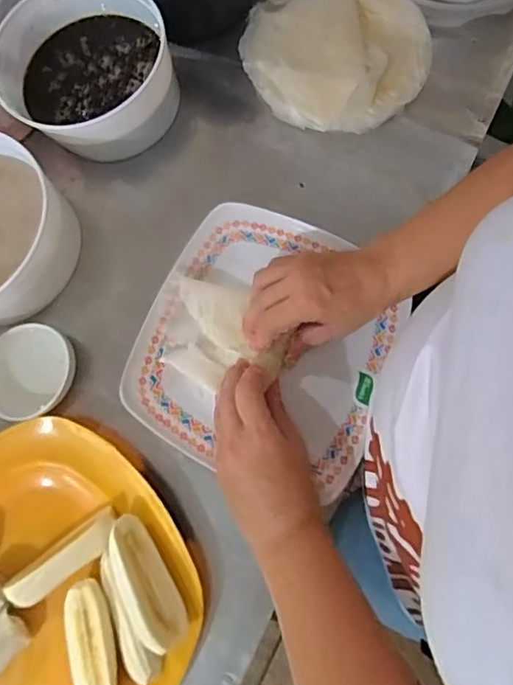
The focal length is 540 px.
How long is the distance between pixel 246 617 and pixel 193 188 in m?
0.378

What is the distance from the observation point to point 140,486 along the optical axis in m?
0.514

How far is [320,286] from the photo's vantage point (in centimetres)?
44.9

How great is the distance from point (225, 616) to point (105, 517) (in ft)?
0.402

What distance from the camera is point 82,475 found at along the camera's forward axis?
526mm

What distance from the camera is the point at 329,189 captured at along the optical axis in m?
0.558

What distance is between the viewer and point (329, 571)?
1.423 feet

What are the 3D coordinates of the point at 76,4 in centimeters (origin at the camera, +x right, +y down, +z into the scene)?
(-19.2, -35.6, 50.3)

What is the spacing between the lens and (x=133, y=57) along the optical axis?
0.518m

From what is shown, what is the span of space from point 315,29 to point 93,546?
0.529 m

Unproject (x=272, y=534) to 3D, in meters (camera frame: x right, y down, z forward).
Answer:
(0.014, 0.121, 0.451)

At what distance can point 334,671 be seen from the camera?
393 millimetres

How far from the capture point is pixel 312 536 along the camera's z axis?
1.470 ft

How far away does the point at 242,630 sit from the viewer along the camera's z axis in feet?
1.698

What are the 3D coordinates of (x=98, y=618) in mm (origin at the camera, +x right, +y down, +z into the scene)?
(-117, 188, 507)

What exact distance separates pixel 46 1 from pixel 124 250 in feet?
0.890
